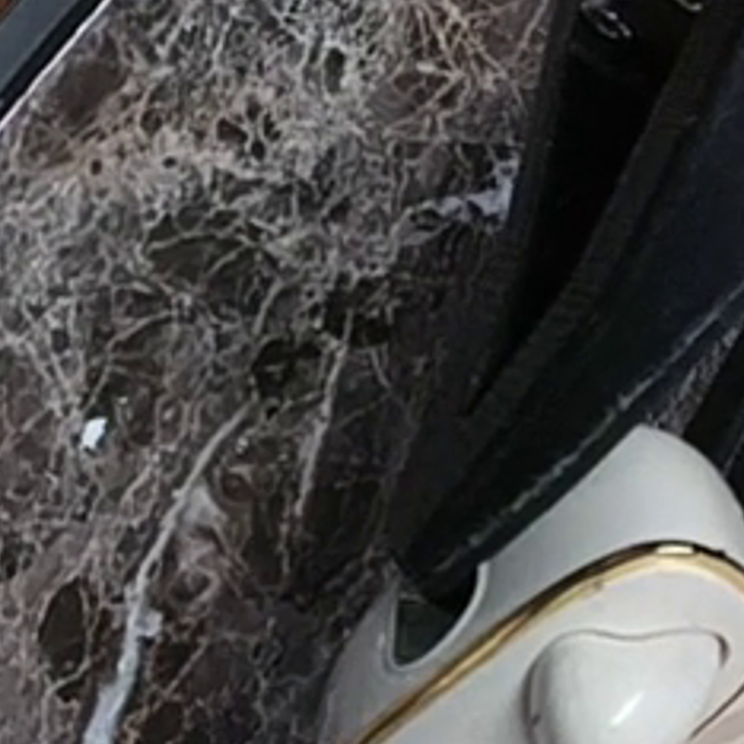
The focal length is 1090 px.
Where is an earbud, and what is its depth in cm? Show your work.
Position in the image: (618, 707)
Edges: (529, 715), (704, 715)
Span in pixels = 704 - 529 = 175 px
True span ≈ 1.5 cm
Distance from the camera = focal length · true span / span in pixels = 1090 · 1.5 / 175 = 9.3 cm
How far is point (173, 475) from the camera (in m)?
0.17
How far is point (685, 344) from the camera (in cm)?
8.9
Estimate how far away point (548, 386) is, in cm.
9.4
